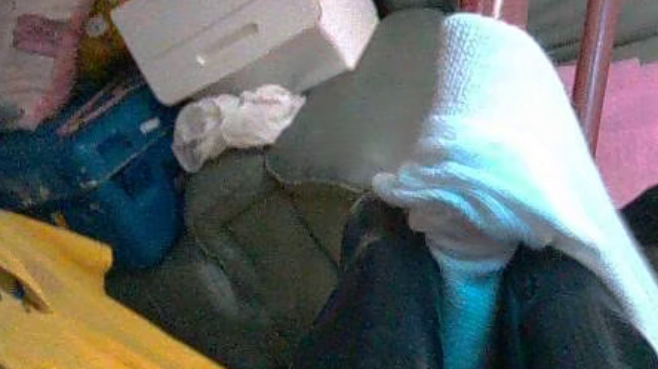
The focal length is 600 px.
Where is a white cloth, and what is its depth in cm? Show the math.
Location: (217, 123)
Edge pixels: (172, 144), (302, 96)
Apparent size = √((302 - 172)² + (144 - 96)²) = 139 px
Physical size ≈ 24.5 cm
Distance = focal length · physical size / apparent size = 600 · 24.5 / 139 = 105.8 cm
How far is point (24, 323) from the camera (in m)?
0.620
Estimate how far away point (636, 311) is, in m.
0.076
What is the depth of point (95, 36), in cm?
123.6
